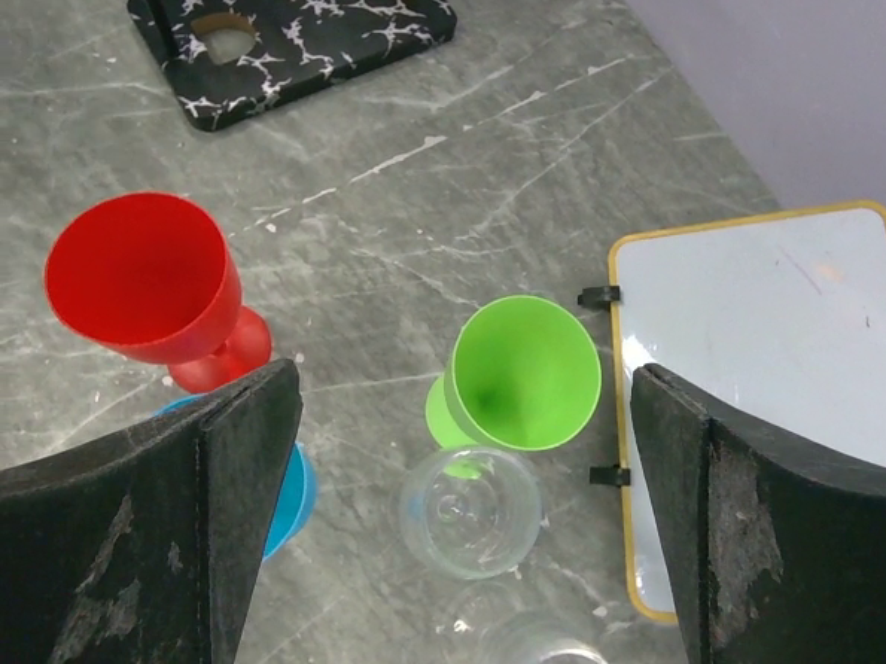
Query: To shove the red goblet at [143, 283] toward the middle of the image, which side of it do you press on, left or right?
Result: left
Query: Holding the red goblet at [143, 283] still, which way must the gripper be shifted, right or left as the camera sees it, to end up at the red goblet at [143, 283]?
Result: left
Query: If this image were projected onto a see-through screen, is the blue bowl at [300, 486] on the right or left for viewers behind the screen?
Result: right
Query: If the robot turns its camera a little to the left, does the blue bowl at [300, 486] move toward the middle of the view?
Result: yes
